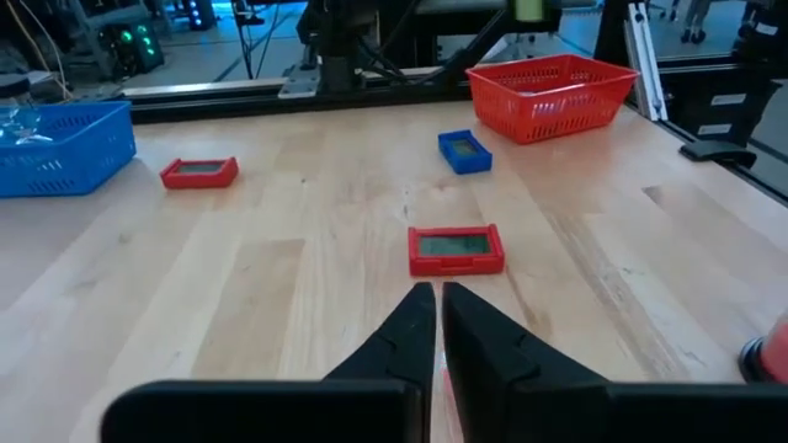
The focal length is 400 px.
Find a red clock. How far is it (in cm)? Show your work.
Location: (450, 251)
Edges: (408, 252), (502, 248)
Span in pixels = sqrt((502 - 408)^2 + (252 - 248)^2) = 94 px
Physical span: about 6.1 cm
Distance from the camera = focal length * physical span / span in pixels = 400 * 6.1 / 94 = 26.0 cm
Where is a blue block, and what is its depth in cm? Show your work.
Location: (469, 159)
Edges: (443, 155), (484, 149)
Span in pixels = sqrt((484 - 443)^2 + (155 - 149)^2) = 41 px
Physical span: about 4.0 cm
Distance from the camera = focal length * physical span / span in pixels = 400 * 4.0 / 41 = 39.0 cm
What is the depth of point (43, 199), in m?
0.38
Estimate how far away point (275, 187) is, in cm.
37.0
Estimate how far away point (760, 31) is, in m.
0.54
